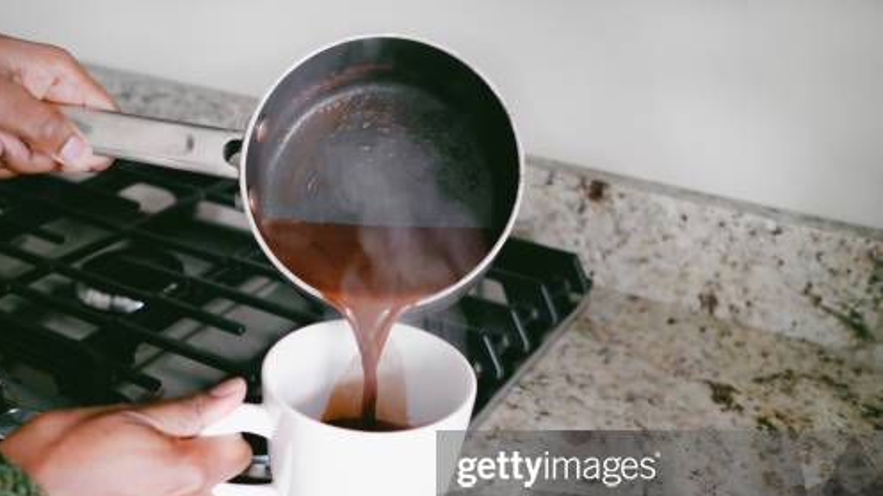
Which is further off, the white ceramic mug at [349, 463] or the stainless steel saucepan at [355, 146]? stainless steel saucepan
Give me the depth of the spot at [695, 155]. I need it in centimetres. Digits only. 86.6
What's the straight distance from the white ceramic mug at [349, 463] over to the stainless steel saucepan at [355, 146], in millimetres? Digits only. 181
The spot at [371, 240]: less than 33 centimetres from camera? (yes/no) no
